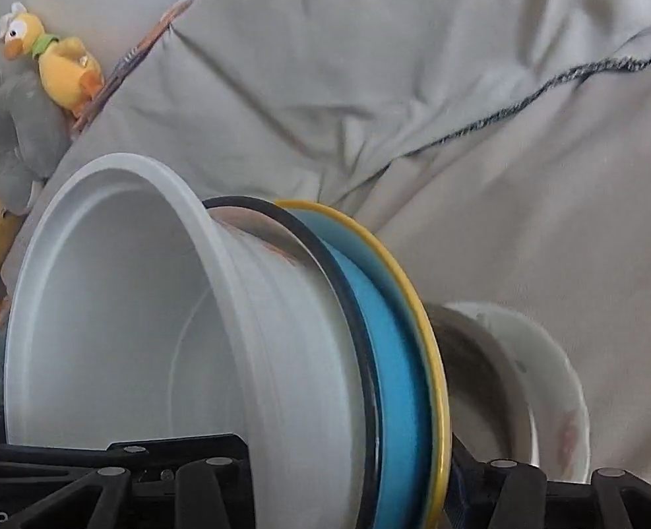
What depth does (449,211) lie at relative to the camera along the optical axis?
1.304 feet

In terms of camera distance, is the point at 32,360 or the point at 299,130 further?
the point at 299,130

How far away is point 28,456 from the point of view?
0.357 ft

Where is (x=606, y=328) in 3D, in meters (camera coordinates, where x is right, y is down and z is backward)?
(0.156, 0.033, -0.243)

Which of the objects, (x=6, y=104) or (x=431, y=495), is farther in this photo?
(x=6, y=104)

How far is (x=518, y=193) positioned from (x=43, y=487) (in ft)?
1.14

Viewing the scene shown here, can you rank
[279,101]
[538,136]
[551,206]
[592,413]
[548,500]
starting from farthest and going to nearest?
[279,101] > [538,136] > [551,206] > [592,413] > [548,500]

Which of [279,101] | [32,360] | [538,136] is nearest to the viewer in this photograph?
[32,360]

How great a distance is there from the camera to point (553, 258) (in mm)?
296

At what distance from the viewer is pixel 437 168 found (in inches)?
17.61

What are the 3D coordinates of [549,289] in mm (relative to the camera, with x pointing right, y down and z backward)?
(139, 13, -286)

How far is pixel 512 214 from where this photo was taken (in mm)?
344

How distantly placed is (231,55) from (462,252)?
1.172ft

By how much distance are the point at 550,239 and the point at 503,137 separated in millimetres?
126

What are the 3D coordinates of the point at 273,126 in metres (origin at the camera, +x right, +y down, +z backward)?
(-0.066, -0.175, -0.608)

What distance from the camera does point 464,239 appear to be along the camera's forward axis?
367mm

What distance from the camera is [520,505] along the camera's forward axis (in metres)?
0.07

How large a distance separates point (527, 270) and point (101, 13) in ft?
2.78

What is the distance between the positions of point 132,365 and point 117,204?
0.205 feet

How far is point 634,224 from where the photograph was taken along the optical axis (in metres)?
0.26

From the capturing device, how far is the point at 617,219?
0.28 metres

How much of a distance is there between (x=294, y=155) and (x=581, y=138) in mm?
389

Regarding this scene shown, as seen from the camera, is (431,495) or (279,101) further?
(279,101)
